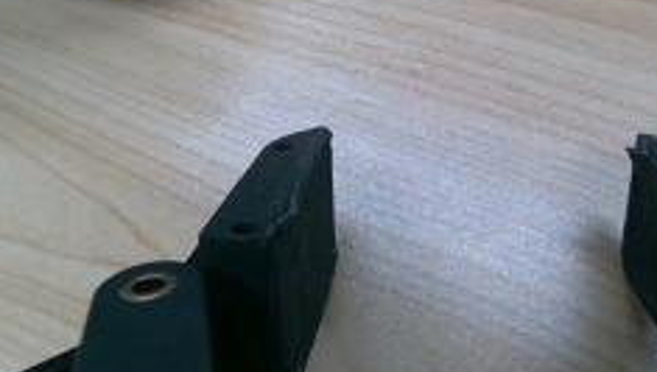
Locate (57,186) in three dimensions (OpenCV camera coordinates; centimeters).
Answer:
(-5.0, 0.0, 12.4)

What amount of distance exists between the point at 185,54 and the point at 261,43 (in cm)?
1.6

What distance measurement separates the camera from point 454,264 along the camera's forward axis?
0.346 ft

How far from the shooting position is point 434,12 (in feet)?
0.433

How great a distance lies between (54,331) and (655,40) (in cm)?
12.8

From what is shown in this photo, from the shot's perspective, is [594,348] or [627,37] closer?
[594,348]

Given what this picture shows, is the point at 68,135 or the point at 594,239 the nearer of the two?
the point at 594,239

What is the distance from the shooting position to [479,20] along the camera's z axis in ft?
0.424

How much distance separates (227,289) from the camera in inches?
2.75

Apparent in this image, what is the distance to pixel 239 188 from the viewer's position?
78mm

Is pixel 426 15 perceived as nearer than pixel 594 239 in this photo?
No

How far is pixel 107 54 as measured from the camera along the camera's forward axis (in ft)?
0.452

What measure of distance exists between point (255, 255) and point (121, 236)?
5.8 cm

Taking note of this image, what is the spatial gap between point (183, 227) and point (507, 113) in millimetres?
65

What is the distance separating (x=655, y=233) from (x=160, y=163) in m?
0.089

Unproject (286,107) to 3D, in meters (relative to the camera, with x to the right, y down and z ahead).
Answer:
(-0.008, -0.016, 0.125)

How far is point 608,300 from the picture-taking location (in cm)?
9.8

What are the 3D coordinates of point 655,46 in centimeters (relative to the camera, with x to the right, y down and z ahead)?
(7.0, -3.0, 12.0)

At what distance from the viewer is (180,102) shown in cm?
12.9

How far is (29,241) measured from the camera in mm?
119
